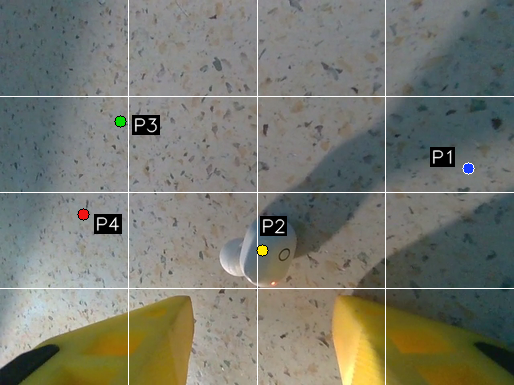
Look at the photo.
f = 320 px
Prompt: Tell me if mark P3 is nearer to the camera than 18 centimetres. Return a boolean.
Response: True

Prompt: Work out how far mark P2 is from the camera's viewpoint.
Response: 8.9 centimetres.

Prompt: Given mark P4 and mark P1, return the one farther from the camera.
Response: Mark P4.

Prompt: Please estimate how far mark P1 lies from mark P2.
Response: 5.6 centimetres.

